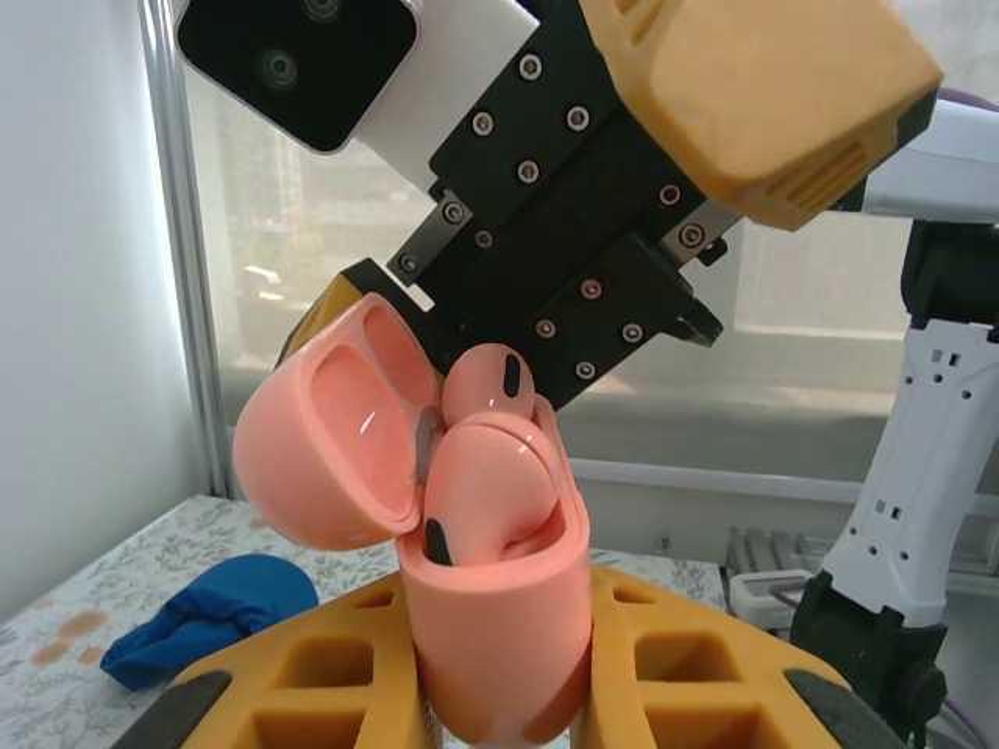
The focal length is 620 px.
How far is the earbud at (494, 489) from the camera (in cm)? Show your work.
Real size ≈ 1.4 cm
Opposite edges: (426, 489), (559, 489)
Apparent size = 559 - 426 = 133 px
Depth = focal length · real size / apparent size = 620 · 1.4 / 133 = 6.5 cm
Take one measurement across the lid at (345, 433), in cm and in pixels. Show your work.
Real size ≈ 2.2 cm
Opposite edges: (287, 360), (417, 524)
Apparent size = √((417 - 287)² + (524 - 360)²) = 209 px
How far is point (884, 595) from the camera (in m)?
0.39
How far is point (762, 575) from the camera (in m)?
0.64
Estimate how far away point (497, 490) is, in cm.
6.3
